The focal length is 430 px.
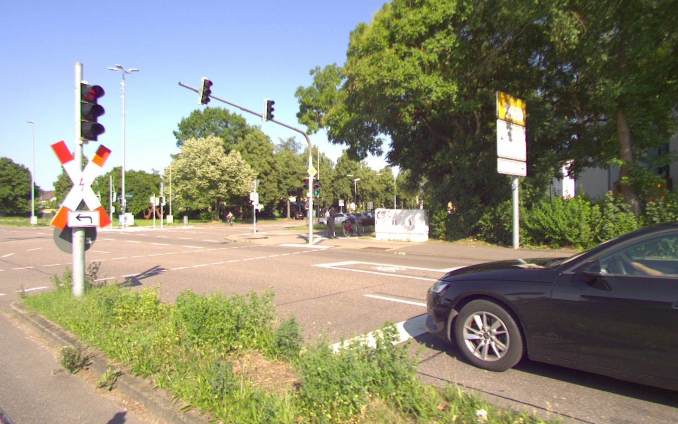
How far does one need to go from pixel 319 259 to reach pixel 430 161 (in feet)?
36.0

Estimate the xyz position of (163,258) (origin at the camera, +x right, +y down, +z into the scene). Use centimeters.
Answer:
(-585, 150, 1445)

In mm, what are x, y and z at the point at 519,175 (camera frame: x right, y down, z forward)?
(6624, -1317, 15812)

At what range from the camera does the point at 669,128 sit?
15011 mm

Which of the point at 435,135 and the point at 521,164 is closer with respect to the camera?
the point at 521,164

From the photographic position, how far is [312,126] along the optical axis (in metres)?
32.1

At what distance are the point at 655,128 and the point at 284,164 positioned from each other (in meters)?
64.8

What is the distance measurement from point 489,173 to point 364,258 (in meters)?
7.32

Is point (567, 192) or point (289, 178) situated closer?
point (567, 192)

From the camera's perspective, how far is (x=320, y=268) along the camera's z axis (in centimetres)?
1154

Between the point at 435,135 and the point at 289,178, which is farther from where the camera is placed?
the point at 289,178

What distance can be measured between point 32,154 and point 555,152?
56815 mm

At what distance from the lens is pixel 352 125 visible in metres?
19.8

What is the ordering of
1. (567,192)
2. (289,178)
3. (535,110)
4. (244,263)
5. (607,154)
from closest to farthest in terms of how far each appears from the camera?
(244,263), (567,192), (535,110), (607,154), (289,178)

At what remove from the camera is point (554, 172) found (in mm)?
17152

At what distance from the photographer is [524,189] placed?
17.1m

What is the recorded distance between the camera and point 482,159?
1783cm

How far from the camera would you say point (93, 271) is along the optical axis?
11006 mm

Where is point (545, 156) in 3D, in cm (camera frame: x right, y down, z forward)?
(854, -226, 1786)

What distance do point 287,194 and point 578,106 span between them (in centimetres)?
6036

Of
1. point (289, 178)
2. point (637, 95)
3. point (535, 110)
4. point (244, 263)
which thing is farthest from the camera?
point (289, 178)

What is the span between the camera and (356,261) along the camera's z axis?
1405 centimetres

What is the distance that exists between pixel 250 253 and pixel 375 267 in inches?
256
